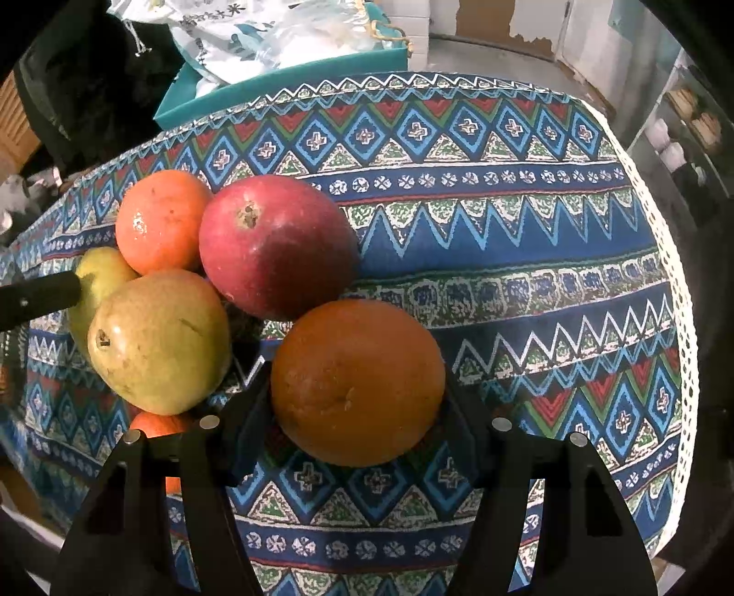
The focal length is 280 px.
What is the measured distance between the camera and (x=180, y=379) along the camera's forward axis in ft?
0.29

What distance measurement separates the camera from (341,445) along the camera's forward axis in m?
0.08

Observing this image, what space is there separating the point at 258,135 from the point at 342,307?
0.16m

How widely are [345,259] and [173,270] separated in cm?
7.7

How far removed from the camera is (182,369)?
0.09 metres

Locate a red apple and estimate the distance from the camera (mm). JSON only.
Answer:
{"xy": [275, 248], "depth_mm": 103}

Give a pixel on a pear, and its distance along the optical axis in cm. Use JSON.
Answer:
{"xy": [156, 339], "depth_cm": 8.1}

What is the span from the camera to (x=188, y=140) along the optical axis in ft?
0.59

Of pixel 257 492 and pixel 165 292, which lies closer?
pixel 165 292

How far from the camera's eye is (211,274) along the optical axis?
11.1 centimetres

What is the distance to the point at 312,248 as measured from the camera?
10.7cm

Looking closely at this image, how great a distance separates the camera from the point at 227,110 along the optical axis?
0.602 ft

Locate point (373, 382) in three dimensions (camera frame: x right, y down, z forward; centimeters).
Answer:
(0.5, 2.5, 8.0)

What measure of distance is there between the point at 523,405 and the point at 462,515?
2.49 inches

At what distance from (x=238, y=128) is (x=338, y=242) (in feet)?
0.49

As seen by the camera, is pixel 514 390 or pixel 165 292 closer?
pixel 165 292

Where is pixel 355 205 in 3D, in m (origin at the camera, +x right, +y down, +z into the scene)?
(0.000, -0.055, 0.164)

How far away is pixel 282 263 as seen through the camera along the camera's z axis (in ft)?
0.34

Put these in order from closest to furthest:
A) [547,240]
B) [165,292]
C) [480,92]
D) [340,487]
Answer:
[165,292] → [340,487] → [547,240] → [480,92]
